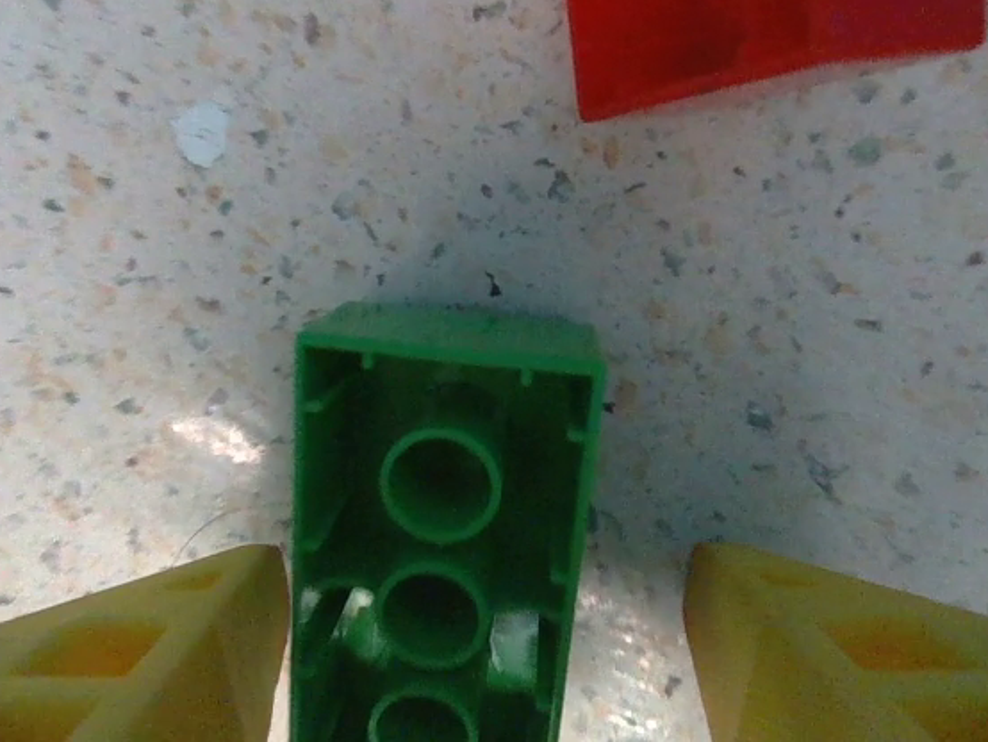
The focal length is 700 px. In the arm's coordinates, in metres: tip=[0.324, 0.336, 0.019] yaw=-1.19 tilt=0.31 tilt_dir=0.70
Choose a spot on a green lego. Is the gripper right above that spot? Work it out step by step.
Green lego: pixel (446, 425)
Going straight down, the gripper lands at: (485, 580)
Gap right in the picture ≈ -0.003 m
Gap up in the picture ≈ 0.026 m
Picture right, in the arm's axes = (cos(yaw), sin(yaw)) = (cos(-1.19), sin(-1.19)) = (0.372, -0.928)
Picture up, in the arm's axes = (-sin(yaw), cos(yaw)) = (0.928, 0.372)
Move = gap right × picture right + gap up × picture up = -0.003 × (0.372, -0.928) + 0.026 × (0.928, 0.372) = (0.023, 0.012) m
New position = tip + move = (0.324, 0.336) + (0.023, 0.012) = (0.347, 0.348) m
Length of the move = √(0.023² + 0.012²) = 0.026 m
Lined up (within 0.02 m)? 0.026 ≥ 0.02, so no
